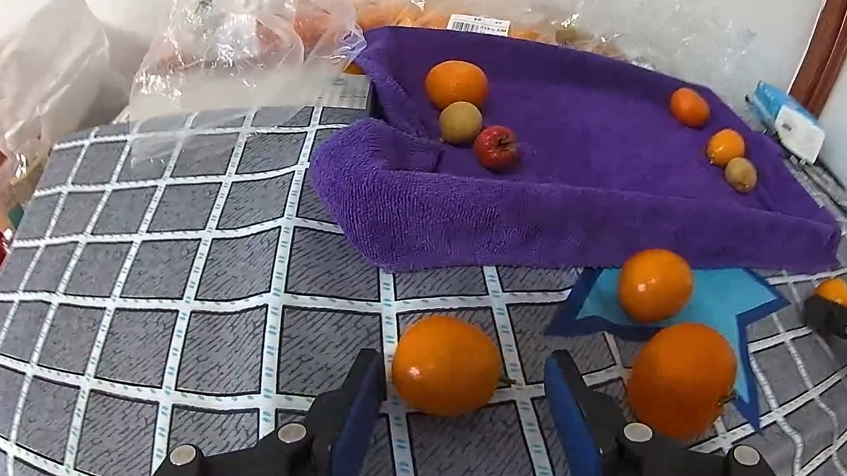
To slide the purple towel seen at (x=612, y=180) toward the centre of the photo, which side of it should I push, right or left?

right

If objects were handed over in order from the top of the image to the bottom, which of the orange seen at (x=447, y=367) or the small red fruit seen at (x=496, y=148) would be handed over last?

the orange

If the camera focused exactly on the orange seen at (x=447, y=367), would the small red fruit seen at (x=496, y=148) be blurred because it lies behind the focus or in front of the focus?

behind the focus

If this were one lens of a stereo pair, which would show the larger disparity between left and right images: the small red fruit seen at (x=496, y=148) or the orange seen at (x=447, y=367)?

the orange

